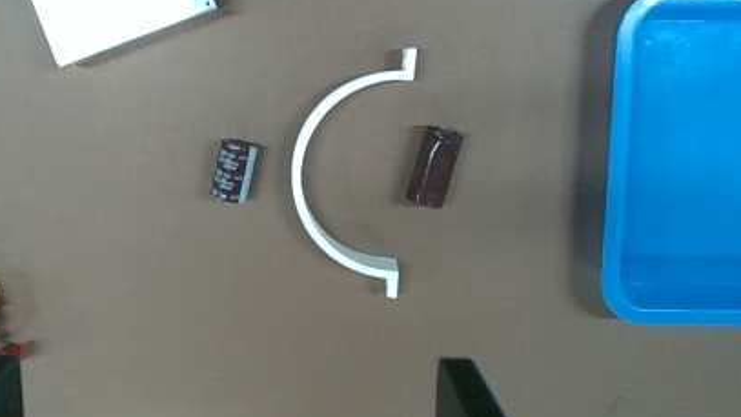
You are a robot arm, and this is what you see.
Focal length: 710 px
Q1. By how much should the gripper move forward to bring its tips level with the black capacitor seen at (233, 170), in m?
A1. Close to 0.392 m.

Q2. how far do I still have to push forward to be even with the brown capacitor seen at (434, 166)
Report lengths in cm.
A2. Something like 38.9 cm.

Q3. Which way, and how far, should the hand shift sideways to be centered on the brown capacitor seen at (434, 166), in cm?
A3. 13.5 cm right, roughly.

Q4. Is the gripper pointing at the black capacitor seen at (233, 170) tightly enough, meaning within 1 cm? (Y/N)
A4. N.

